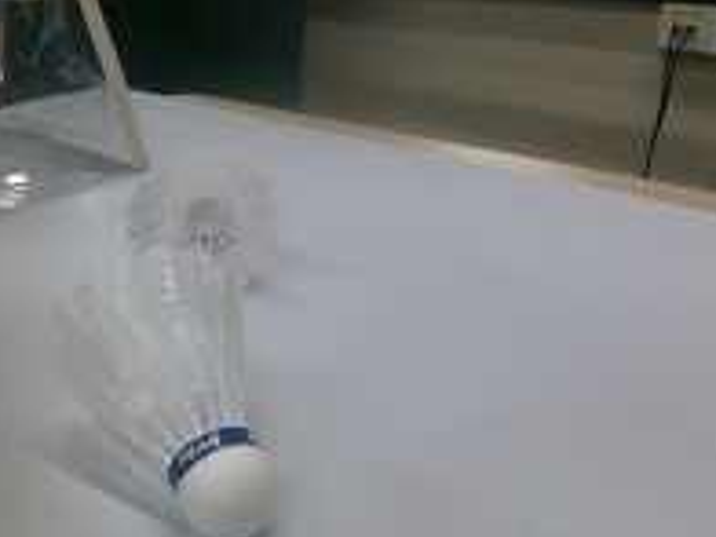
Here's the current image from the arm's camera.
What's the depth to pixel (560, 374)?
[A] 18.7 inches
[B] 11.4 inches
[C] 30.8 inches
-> B
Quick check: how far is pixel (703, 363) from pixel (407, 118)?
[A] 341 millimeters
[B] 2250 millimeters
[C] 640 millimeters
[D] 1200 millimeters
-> D
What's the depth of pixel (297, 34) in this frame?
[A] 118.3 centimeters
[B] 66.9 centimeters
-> A
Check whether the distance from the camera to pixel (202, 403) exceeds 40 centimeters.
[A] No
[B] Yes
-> A
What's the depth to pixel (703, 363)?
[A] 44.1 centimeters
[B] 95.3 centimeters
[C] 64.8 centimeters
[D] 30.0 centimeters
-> D
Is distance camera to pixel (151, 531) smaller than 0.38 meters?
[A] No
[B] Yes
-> B
